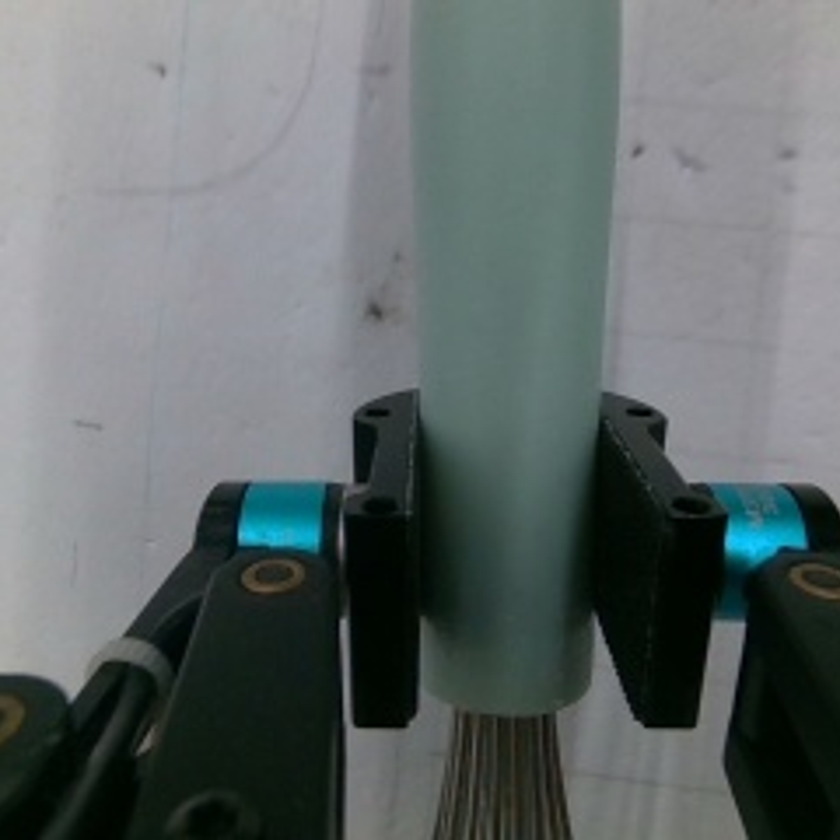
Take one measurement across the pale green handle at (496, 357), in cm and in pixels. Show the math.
Actual span ≈ 2.1 cm
Edge pixels: (421, 357), (600, 357)
Span in pixels = 600 − 421 = 179 px
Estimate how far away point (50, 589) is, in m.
0.142
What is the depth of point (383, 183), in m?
0.133
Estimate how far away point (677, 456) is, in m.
0.132
